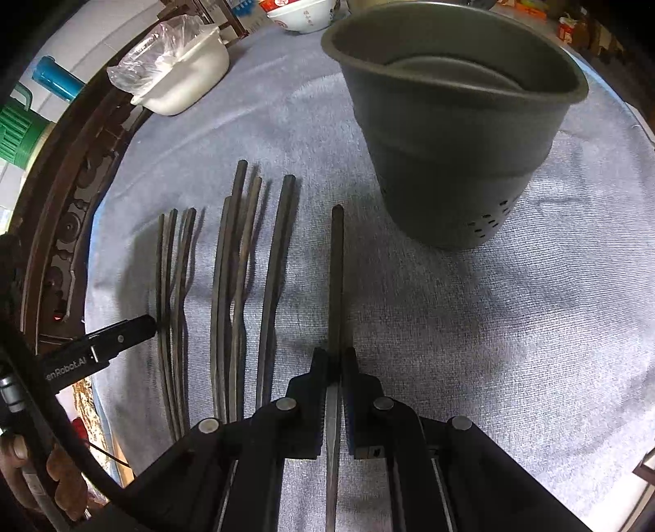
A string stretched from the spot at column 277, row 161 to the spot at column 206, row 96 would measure 25.4 cm.
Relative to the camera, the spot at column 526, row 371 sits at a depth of 9.2 cm.
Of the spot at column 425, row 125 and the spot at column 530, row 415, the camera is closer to the spot at column 425, row 125.
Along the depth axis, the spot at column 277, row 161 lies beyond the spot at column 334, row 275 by 3.3 cm.
